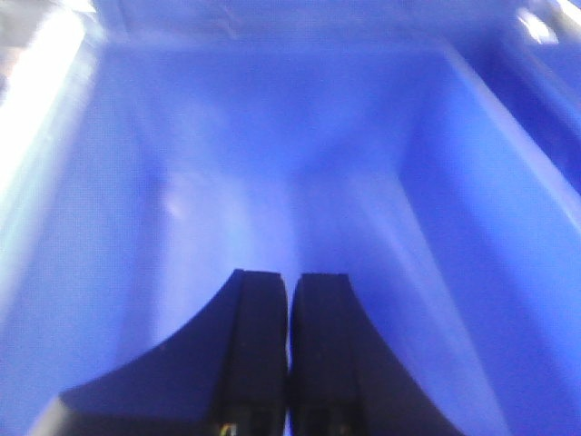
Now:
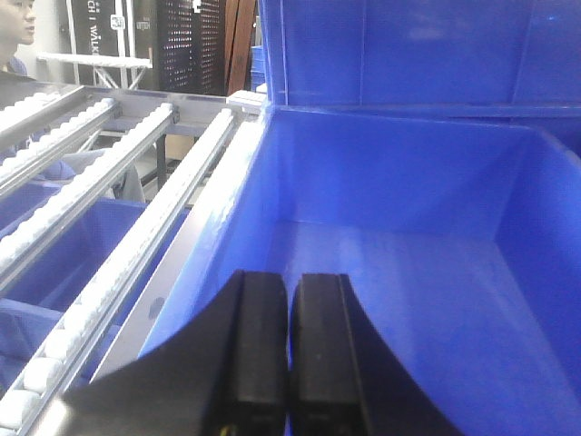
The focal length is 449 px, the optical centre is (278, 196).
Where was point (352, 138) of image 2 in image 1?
[220, 77]
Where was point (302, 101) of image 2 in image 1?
[146, 29]
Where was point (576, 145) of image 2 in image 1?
[483, 61]
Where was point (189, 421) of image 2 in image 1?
on the gripper
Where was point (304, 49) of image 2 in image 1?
out of view
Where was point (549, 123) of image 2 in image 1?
[454, 36]
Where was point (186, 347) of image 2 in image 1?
on the gripper
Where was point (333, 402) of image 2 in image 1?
on the gripper
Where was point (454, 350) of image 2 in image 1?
hidden
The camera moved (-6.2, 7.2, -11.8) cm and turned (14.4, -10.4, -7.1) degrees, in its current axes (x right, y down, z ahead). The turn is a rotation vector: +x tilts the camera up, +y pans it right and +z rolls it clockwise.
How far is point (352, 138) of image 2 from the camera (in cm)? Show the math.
Match in image 1: (220, 77)
Lens distortion: small
Corrected for the turn = (220, 77) rotated by (-14.4, 10.4, 7.1) degrees = (310, 192)
Disparity in y = 192 − 138 = 54 px
Pixels from centre = 192 − 196 = -4 px
Depth = (focal length × move down − pixels from centre × move ahead) ÷ disparity = (449 × 7.2 − (-4) × (-11.8)) ÷ 54 = (3232.8 − 47.2) ÷ 54 = 3185.6 ÷ 54 = 59.0 cm
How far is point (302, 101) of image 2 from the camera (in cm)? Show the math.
Match in image 1: (146, 29)
Lens distortion: small
Corrected for the turn = (146, 29) rotated by (-14.4, 10.4, 7.1) degrees = (249, 143)
Disparity in x = 249 − 302 = -53 px
Pixels from centre = 249 − 278 = -29 px
Depth = (focal length × move right − pixels from centre × move ahead) ÷ disparity = (449 × (-6.2) − (-29) × (-11.8)) ÷ (-53) = (-2783.8 − 342.2) ÷ (-53) = -3126 ÷ (-53) = 59.0 cm
